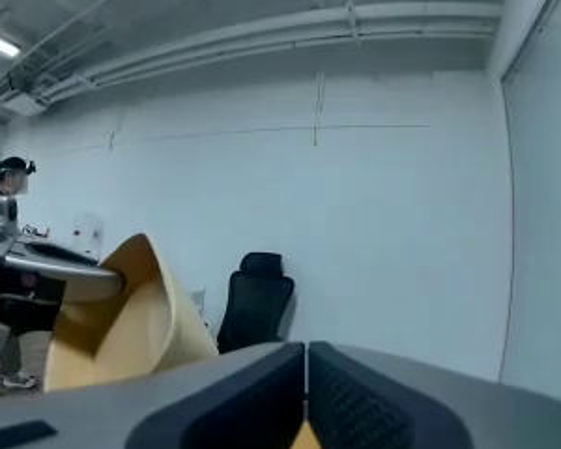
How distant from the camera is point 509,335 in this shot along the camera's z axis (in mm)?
1319

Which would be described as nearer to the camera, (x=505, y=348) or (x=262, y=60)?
(x=505, y=348)

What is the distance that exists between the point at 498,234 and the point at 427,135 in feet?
2.861

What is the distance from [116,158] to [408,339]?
11.230 feet

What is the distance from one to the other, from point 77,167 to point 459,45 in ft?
14.833

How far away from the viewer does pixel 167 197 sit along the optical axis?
2658mm

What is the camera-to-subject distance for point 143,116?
9.681ft

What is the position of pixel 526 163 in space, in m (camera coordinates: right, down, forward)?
(1.373, -0.320, 1.229)

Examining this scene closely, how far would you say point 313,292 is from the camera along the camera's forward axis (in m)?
2.075

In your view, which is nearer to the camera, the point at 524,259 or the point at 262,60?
the point at 524,259

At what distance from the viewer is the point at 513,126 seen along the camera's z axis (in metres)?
1.364

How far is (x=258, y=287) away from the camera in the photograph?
2096mm

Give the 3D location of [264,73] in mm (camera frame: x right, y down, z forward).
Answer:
(-164, -1404, 2429)

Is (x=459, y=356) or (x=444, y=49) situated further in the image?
(x=444, y=49)

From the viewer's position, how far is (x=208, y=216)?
8.077 ft

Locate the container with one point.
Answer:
(126, 318)

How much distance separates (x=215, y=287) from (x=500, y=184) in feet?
7.630

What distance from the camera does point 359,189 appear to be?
2011mm
